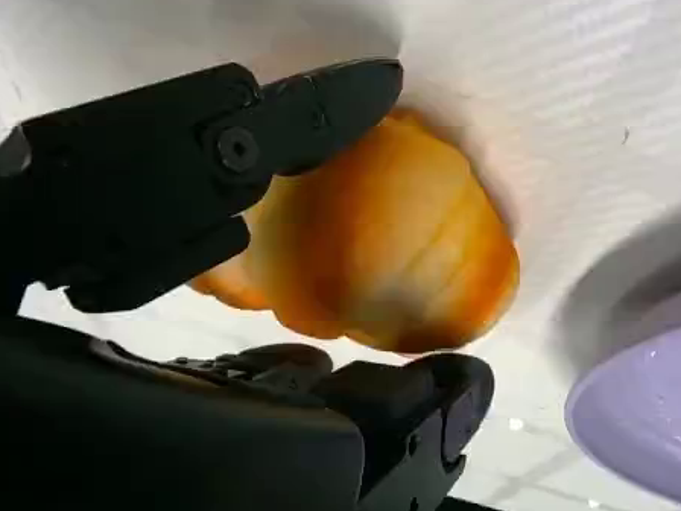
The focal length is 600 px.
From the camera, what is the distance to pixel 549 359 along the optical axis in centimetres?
21.6

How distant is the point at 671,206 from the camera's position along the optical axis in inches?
5.50

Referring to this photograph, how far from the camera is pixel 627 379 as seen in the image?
0.618ft

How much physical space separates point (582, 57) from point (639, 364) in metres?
0.109

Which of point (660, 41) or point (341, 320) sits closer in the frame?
point (660, 41)

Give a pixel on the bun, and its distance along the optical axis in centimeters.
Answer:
(374, 250), 12.9 centimeters

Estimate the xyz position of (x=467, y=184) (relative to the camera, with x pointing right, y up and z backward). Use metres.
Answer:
(0.029, 0.016, -0.137)

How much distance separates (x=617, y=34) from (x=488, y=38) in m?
0.025

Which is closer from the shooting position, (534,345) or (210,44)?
(210,44)

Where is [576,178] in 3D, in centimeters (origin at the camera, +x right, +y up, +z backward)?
(5.7, 1.9, -14.2)

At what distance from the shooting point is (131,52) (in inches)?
6.19

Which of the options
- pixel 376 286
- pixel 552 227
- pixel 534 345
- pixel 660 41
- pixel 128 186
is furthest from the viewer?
pixel 534 345

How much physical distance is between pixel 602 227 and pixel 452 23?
0.069 metres

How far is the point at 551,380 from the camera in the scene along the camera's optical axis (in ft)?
0.754

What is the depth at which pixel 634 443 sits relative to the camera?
214 mm

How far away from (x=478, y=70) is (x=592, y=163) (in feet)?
0.117

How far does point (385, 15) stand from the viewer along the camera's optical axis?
12.5 cm

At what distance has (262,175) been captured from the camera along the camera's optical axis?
9.5 cm
